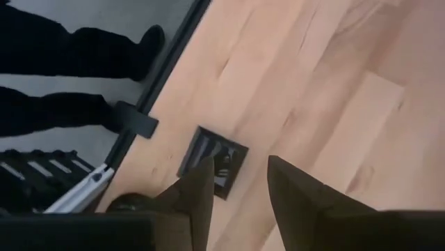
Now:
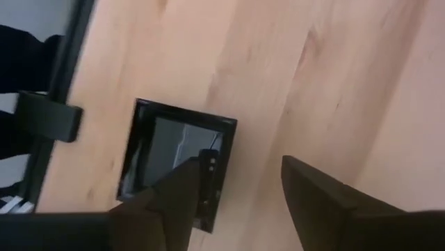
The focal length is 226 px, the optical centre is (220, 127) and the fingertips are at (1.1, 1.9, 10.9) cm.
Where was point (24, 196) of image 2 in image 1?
[109, 164]
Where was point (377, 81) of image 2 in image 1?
[317, 141]
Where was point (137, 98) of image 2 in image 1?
[198, 125]
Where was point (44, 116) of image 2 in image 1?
[133, 119]
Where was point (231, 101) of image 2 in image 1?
[246, 136]
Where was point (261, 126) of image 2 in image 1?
[259, 152]
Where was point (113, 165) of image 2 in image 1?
[171, 157]
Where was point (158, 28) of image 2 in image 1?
[213, 86]
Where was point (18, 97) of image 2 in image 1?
[117, 103]
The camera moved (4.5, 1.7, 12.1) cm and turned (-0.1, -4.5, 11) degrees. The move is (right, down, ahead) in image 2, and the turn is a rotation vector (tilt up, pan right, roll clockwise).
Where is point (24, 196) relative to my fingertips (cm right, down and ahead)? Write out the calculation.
Same point in image 1: (109, 164)
Lens distortion: small
With the camera's turn undone = (109, 164) rotated by (0.1, 4.5, -11) degrees = (139, 181)
Parallax in x = 139 - 24 = 115 px
Pixels from centre = 139 - 220 = -81 px
Depth = (focal length · move right - pixels from centre · move ahead) / parallax = (226 · 4.5 - (-81) · 12.1) / 115 = (1017 - (-980.1)) / 115 = 1997.1 / 115 = 17.4 cm
Right of the camera = (x - centre x) · depth / focal length = (24 - 220) · 17.4 / 226 = -15.1 cm
Down from the camera = (y - centre y) · depth / focal length = (196 - 127) · 17.4 / 226 = 5.3 cm
From the fingertips = (right, down, depth) - fingertips = (-15.1, 5.3, 17.4) - (1.1, 1.9, 10.9) = (-16.2, 3.4, 6.5) cm
Would closing now pinch that exact spot? no
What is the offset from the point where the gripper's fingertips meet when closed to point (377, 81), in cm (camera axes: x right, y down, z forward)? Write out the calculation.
Same point in image 1: (317, 141)
Lens distortion: small
With the camera's turn undone = (317, 141) rotated by (0.1, 4.5, -11) degrees = (340, 120)
Parallax in y = 120 - 81 = 39 px
Pixels from centre = 120 - 127 = -7 px
Depth = (focal length · move down - pixels from centre · move ahead) / parallax = (226 · 1.7 - (-7) · 12.1) / 39 = (384.2 - (-84.7)) / 39 = 468.9 / 39 = 12.0 cm
Right of the camera = (x - centre x) · depth / focal length = (377 - 220) · 12.0 / 226 = 8.3 cm
Down from the camera = (y - centre y) · depth / focal length = (81 - 127) · 12.0 / 226 = -2.4 cm
From the fingertips = (right, down, depth) - fingertips = (8.3, -2.4, 12.0) - (1.1, 1.9, 10.9) = (7.2, -4.3, 1.1) cm
Would closing now pinch that exact spot? no
